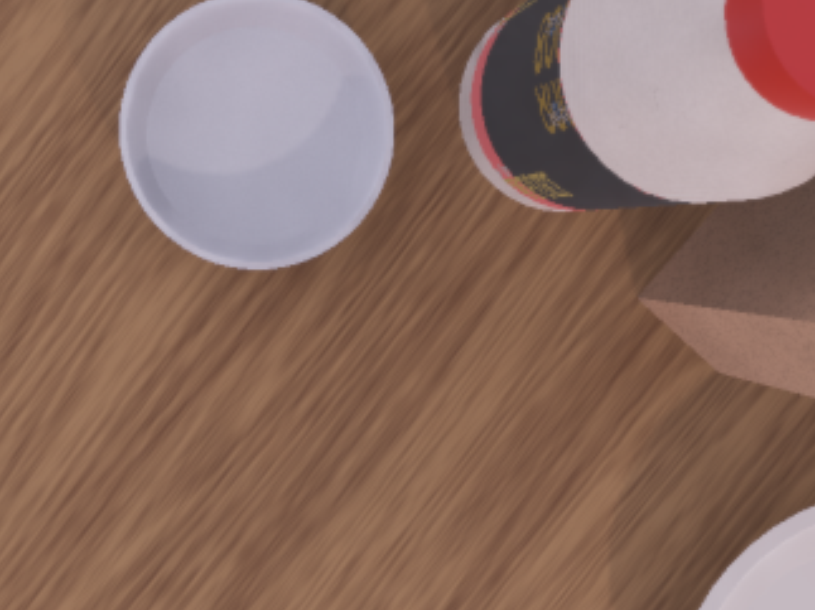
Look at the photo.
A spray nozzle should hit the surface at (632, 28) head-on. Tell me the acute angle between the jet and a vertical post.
69 degrees
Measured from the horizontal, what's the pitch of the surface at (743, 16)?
90 degrees
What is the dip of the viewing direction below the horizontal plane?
81 degrees
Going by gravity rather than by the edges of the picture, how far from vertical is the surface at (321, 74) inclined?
89 degrees
